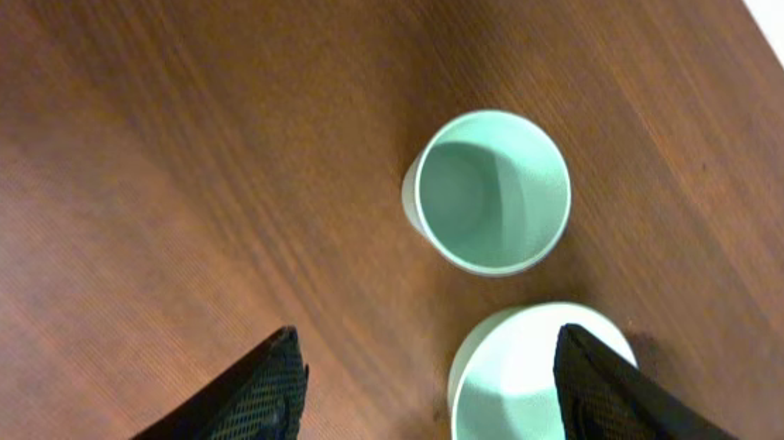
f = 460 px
Query: Would moving the gripper 8 centimetres in its pointing direction leave it still before the white cup seen at <487, 179>?
Result: yes
Query: is the white cup seen at <487, 179> left of the jaws
Result: no
